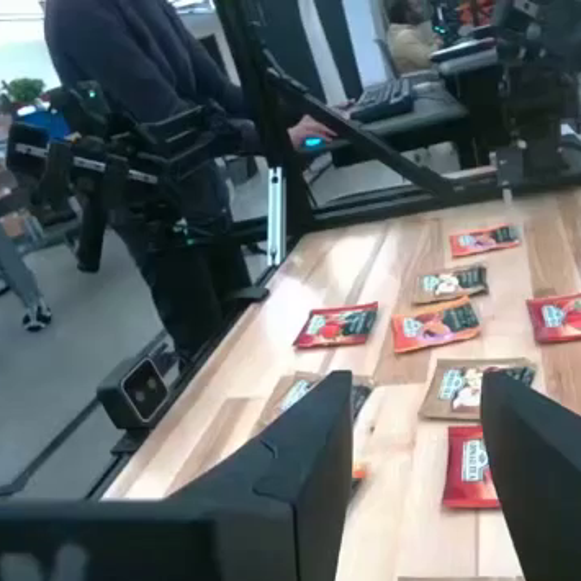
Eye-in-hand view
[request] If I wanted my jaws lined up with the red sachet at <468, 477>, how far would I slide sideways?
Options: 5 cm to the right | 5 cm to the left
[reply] 5 cm to the right
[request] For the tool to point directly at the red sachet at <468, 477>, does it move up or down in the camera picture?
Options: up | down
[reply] down
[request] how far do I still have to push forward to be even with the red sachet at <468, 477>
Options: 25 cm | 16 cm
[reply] 16 cm
